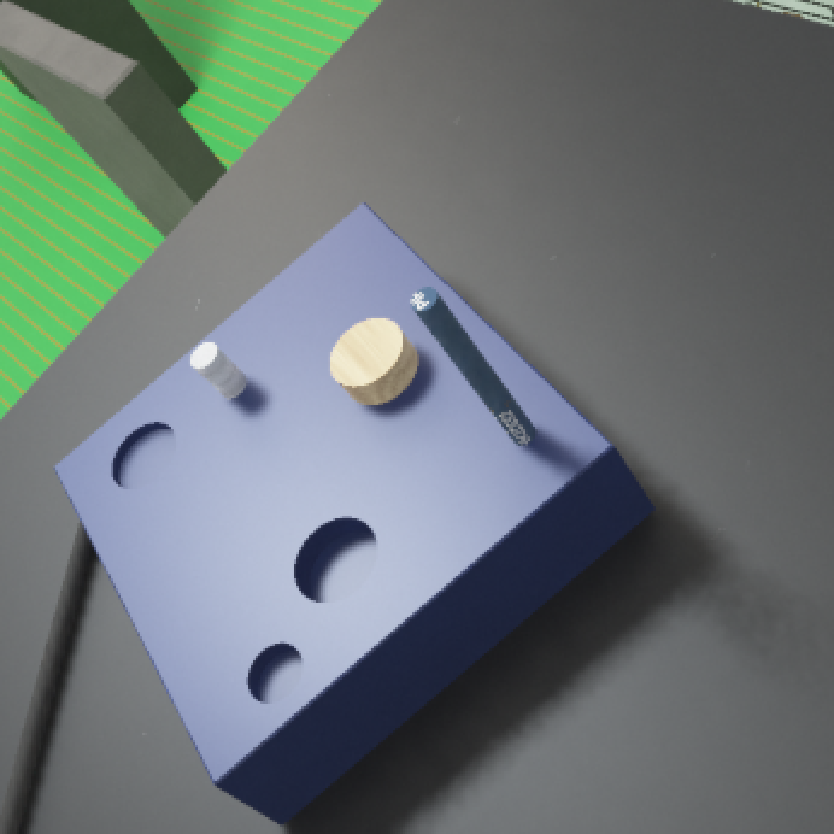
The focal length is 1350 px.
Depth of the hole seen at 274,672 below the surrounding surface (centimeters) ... 0.5 cm
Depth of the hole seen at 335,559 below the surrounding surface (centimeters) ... 0.7 cm
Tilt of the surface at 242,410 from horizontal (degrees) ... 0°
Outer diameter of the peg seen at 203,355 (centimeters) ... 0.8 cm
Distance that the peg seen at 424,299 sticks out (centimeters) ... 5.0 cm
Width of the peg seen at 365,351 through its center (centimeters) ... 1.9 cm
